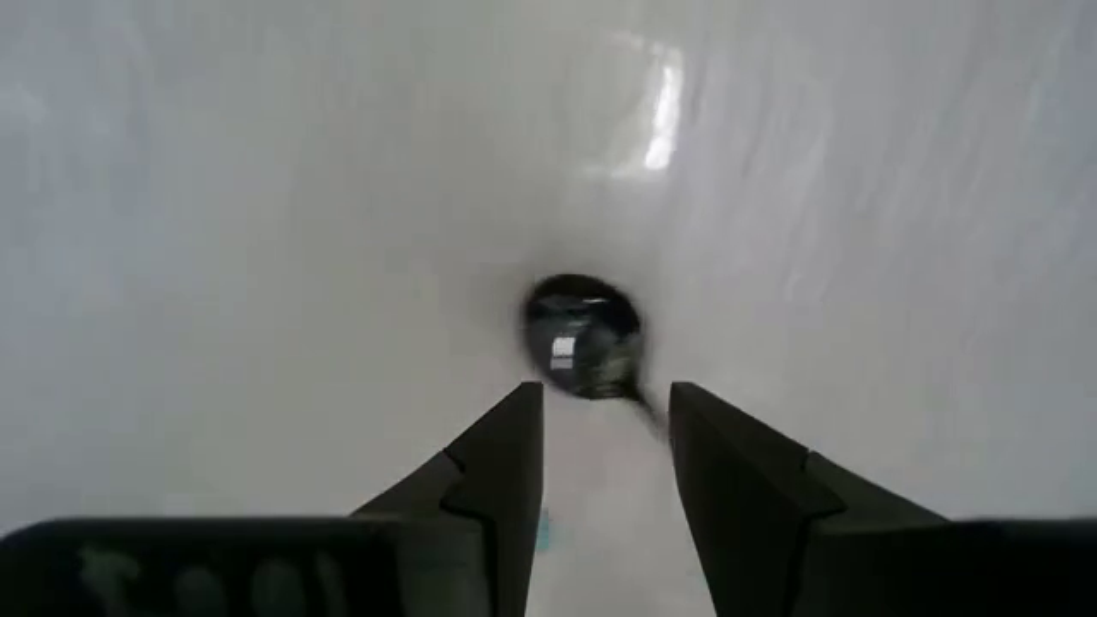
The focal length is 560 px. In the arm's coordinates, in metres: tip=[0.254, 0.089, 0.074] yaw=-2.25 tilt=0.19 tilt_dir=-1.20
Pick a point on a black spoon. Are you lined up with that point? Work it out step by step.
Black spoon: at (580, 317)
Going straight down, the gripper lands at: (572, 332)
Gap right in the picture ≈ 0.003 m
Gap up in the picture ≈ 0.005 m
Picture right, in the arm's axes = (cos(yaw), sin(yaw)) = (cos(-2.25), sin(-2.25)) = (-0.628, -0.778)
Picture up, in the arm's axes = (-sin(yaw), cos(yaw)) = (0.778, -0.628)
Move = gap right × picture right + gap up × picture up = 0.003 × (-0.628, -0.778) + 0.005 × (0.778, -0.628) = (0.002, -0.005) m
New position = tip + move = (0.254, 0.089) + (0.002, -0.005) = (0.256, 0.084) m
Length of the move = √(0.002² + (-0.005)²) = 0.005 m
Lined up (within 0.02 m)? 0.005 < 0.02, so yes
